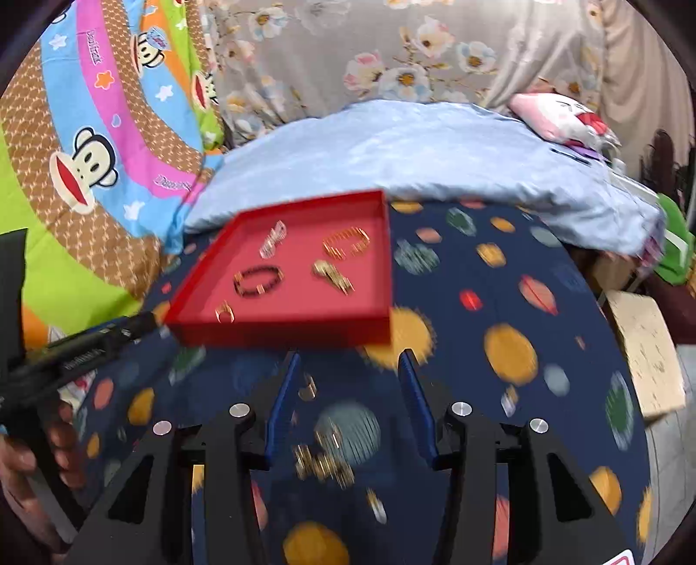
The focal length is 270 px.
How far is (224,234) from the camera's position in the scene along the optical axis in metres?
0.367

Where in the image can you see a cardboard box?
[644, 348]

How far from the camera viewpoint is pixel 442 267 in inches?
11.71

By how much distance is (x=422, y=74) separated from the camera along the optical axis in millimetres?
796

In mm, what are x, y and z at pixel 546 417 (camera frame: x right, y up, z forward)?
(156, -99, 154)

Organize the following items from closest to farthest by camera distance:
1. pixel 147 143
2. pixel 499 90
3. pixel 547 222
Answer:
pixel 547 222, pixel 147 143, pixel 499 90

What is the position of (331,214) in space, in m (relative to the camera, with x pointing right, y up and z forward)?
(-0.027, 0.119, 0.399)

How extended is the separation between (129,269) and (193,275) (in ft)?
0.733

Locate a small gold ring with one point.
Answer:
(308, 387)

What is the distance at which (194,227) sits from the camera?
47.6cm

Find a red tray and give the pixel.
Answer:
(383, 261)

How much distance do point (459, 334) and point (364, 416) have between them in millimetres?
112

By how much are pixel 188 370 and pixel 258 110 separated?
3.855 ft

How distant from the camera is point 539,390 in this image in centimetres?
17.2

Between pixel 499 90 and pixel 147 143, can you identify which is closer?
pixel 147 143

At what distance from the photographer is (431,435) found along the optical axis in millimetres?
68

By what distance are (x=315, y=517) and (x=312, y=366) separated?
13.1 cm

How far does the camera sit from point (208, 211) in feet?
1.564

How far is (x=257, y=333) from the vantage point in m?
0.231

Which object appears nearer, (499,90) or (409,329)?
(409,329)
